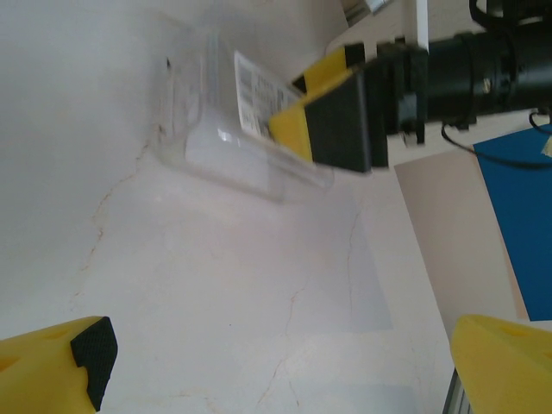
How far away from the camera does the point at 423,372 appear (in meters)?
0.468

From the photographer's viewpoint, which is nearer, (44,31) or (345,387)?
(44,31)

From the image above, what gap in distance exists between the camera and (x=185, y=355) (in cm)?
19.0

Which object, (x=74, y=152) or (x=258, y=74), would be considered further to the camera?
(x=258, y=74)

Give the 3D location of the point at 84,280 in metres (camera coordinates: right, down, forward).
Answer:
(-0.091, 0.035, 0.159)

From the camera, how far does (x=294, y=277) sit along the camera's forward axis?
292 mm

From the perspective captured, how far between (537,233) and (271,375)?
55.9 centimetres

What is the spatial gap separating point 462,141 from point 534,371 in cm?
44.1

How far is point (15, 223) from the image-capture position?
5.64 inches

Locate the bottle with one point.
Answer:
(216, 139)

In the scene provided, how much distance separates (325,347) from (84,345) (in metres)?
0.253

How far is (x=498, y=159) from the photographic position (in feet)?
1.925

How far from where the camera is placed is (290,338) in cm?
26.5

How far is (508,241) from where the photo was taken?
592 mm

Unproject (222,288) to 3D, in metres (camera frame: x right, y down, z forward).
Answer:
(-0.036, 0.054, 0.224)

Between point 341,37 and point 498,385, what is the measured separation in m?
0.485

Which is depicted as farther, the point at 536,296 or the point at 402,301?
the point at 536,296

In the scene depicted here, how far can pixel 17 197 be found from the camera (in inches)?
5.77
